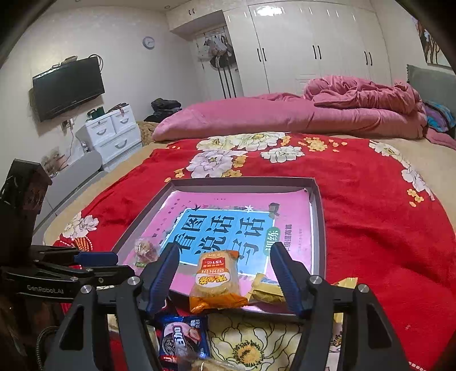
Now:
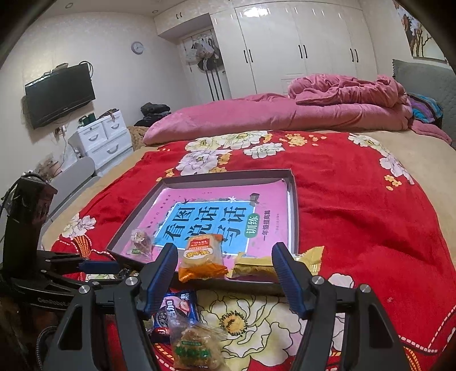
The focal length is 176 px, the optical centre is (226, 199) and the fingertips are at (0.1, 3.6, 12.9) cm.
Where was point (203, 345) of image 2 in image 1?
out of view
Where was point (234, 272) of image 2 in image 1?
[251, 297]
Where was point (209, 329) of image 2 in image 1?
[222, 365]
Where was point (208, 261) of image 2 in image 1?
[225, 290]
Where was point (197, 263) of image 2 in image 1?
[211, 292]
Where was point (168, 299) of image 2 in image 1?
[175, 325]
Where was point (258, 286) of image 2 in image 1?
[280, 317]
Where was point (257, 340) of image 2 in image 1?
out of view
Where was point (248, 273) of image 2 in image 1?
[268, 302]
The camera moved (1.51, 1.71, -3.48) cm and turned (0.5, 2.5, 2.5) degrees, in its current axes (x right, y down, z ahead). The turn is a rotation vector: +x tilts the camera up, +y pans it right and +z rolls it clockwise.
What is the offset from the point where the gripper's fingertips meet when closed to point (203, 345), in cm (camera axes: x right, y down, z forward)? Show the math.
In image 1: out of view, so can't triangulate
Depth by eye: about 11.2 cm
Right of the camera: about -2.0 cm
Down from the camera: about 12.7 cm
Offset = (right, down, depth) - fingertips = (-2.0, 12.7, 11.2) - (0.1, 3.6, 12.9) = (-2.1, 9.1, -1.7) cm
Between the fingers? no
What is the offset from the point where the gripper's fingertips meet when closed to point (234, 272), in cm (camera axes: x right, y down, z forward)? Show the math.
In image 1: (251, 297)
Lens distortion: too large to triangulate
Depth by eye: about 19.9 cm
Right of the camera: about 1.0 cm
Down from the camera: about 8.7 cm
Offset = (right, down, depth) - fingertips = (1.0, 8.7, 19.9) - (0.1, 3.6, 12.9) = (0.9, 5.1, 7.0) cm
Between the fingers? no
